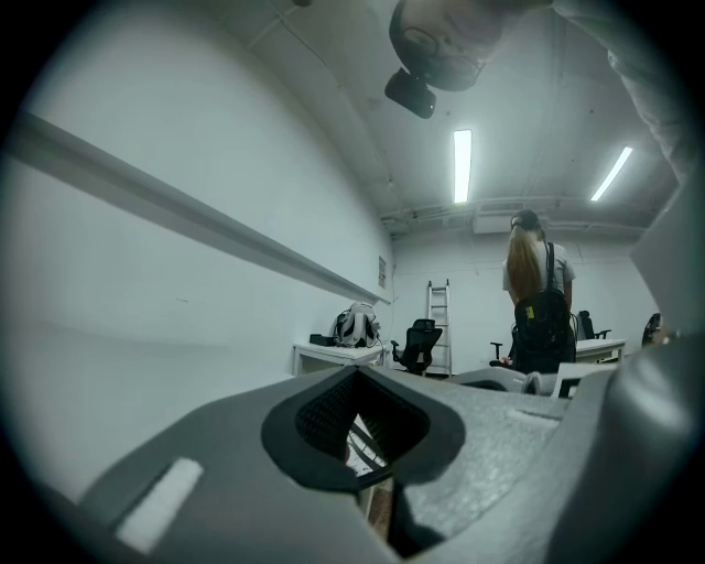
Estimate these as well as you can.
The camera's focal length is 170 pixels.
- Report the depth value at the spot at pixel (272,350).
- 111.0 cm.
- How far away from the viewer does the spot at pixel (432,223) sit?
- 316.0 cm.
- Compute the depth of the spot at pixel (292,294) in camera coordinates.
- 133.6 cm.
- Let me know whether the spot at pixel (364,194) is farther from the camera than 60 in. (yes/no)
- Yes.
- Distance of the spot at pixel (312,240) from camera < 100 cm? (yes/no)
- No.
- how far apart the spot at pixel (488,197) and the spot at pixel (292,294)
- 332.9 cm.
